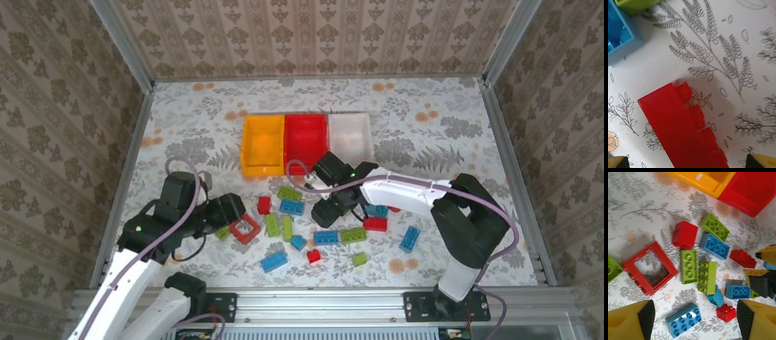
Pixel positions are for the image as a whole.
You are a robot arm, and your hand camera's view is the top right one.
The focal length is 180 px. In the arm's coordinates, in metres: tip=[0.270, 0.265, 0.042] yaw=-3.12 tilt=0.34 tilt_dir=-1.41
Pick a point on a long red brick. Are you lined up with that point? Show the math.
Long red brick: pixel (684, 155)
Where the gripper would land: (687, 164)
Gap right in the image: about -0.001 m
Gap up in the image: about 0.005 m
Image right, in the arm's axes = (cos(yaw), sin(yaw)) = (cos(-3.12), sin(-3.12)) = (-1.000, -0.022)
Image up, in the arm's axes = (-sin(yaw), cos(yaw)) = (0.022, -1.000)
Move = gap right * image right + gap up * image up = -0.001 * (-1.000, -0.022) + 0.005 * (0.022, -1.000) = (0.001, -0.005) m
Goal = tip + move = (0.270, 0.265) + (0.001, -0.005) = (0.271, 0.260) m
Length of the move = sqrt(0.001^2 + (-0.005)^2) = 0.005 m
Lined up (within 0.02 m)? 0.005 < 0.02, so yes
